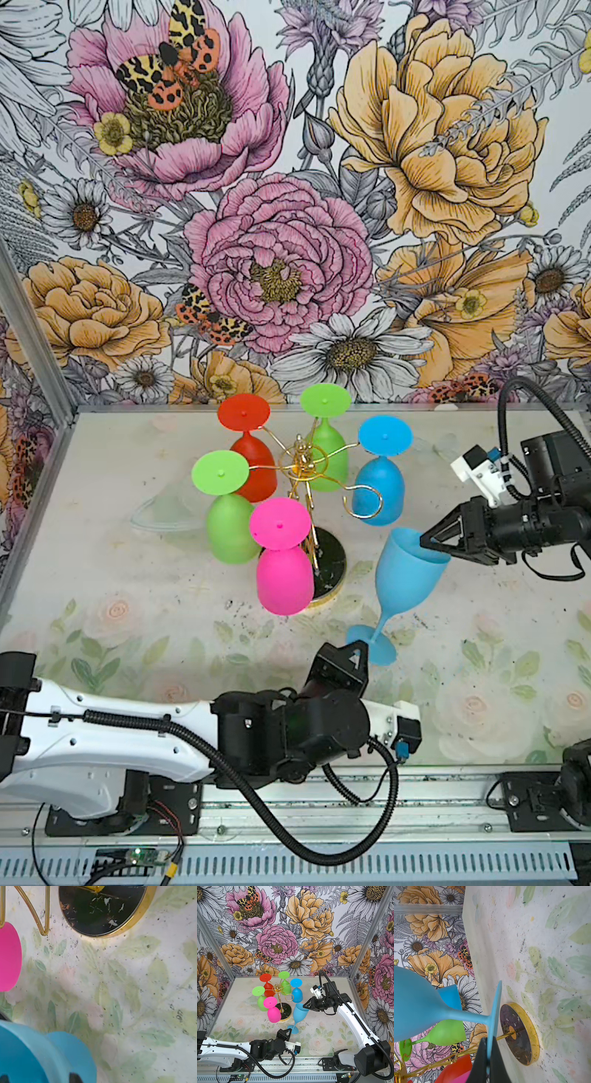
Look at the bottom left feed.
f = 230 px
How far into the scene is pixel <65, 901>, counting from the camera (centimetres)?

36 cm

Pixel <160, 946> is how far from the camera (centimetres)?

31 cm

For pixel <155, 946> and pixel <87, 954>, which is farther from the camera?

pixel <87, 954>

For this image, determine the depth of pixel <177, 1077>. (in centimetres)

32 cm

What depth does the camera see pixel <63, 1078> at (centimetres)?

10 cm

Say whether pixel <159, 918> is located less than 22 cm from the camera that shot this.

no

